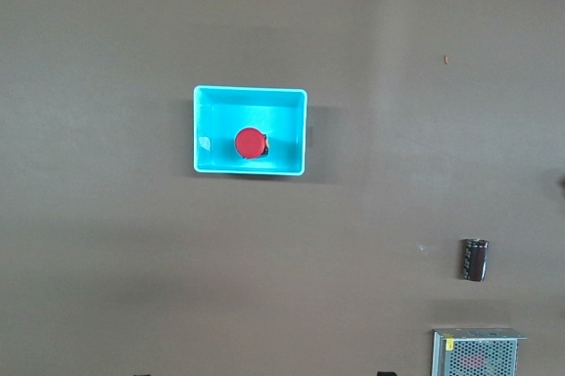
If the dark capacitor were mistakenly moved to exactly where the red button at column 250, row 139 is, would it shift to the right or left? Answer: left
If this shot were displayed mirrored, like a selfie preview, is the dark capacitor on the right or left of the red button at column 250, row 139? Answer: left
